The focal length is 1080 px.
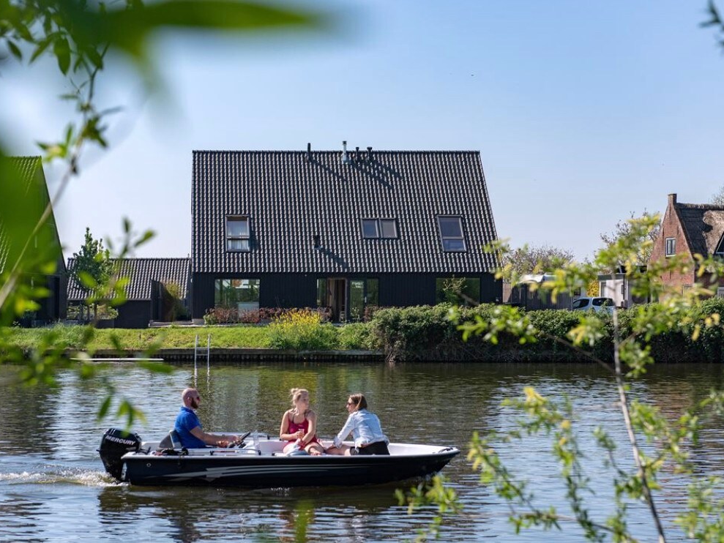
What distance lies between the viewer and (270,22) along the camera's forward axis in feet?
2.26

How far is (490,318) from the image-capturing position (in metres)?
5.50

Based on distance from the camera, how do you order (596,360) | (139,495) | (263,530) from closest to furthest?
1. (263,530)
2. (596,360)
3. (139,495)

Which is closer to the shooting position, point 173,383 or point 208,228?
point 173,383

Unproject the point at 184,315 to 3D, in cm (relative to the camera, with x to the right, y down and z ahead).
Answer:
(-792, 194, 4798)

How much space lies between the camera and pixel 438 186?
43490 mm

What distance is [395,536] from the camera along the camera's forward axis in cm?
1268

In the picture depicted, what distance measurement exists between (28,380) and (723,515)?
4.10 metres

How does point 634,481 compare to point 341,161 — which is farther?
point 341,161

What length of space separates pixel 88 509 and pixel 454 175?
31.7 metres

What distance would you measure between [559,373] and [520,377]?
2059mm

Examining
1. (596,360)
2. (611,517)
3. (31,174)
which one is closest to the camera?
(31,174)

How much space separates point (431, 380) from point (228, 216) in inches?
605

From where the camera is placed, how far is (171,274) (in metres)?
56.0

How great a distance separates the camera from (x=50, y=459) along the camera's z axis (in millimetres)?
17112

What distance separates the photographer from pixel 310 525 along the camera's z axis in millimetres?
13171

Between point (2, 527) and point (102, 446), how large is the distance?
2.76 metres

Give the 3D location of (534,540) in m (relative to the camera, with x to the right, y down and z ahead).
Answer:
(1.92, 3.01, 12.12)

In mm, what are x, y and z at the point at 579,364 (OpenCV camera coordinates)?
(6959, 2988, 34706)

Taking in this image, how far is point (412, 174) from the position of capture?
1731 inches

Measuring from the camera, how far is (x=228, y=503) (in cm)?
1461

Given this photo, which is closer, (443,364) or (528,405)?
(528,405)

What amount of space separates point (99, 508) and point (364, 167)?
3160 centimetres
